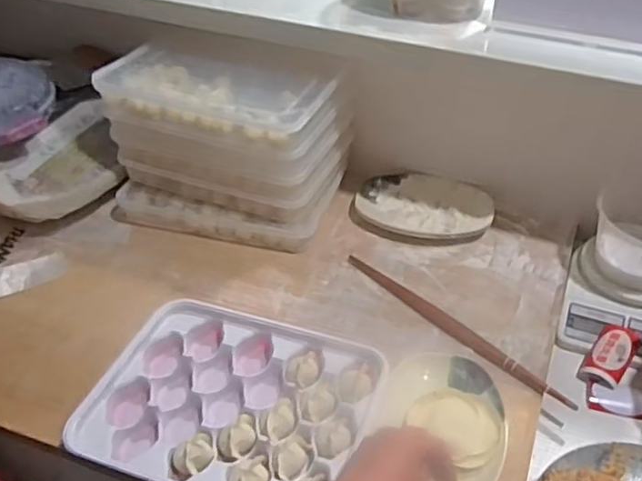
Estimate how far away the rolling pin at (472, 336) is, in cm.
75.1
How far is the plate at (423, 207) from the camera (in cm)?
91.0
